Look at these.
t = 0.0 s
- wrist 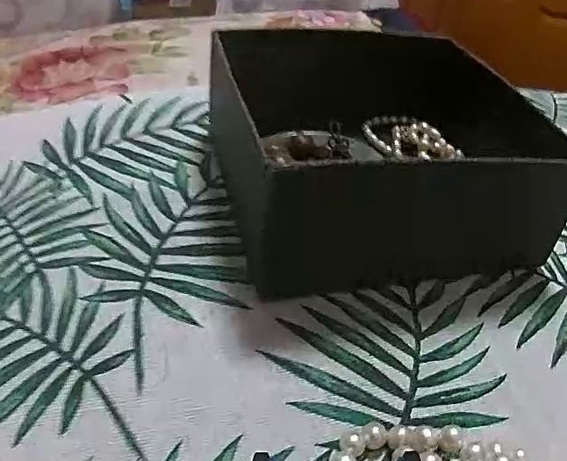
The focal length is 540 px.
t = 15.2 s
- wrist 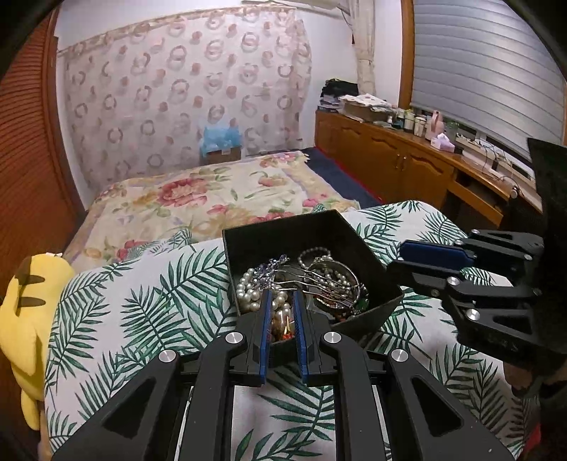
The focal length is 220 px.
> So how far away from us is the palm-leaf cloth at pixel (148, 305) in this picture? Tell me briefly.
20.2 cm, roughly.
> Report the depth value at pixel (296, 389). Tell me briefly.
I'd estimate 14.9 cm.
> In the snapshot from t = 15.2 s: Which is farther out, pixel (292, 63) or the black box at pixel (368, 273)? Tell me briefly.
It's pixel (292, 63).
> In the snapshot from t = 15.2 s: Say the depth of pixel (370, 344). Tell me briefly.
Its depth is about 17.7 cm.
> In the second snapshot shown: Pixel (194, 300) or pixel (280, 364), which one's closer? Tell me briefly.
Pixel (280, 364) is in front.
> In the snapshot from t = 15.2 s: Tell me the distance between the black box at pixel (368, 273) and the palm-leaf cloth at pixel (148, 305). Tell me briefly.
~23.6 cm
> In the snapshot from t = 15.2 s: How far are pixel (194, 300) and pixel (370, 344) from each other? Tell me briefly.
Around 18.3 cm.
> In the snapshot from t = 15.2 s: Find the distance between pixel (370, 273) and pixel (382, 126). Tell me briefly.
I'd say 162.9 cm.
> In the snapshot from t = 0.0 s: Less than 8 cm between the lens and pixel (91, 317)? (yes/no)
no
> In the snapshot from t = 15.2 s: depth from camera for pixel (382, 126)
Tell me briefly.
Its depth is about 137.1 cm.
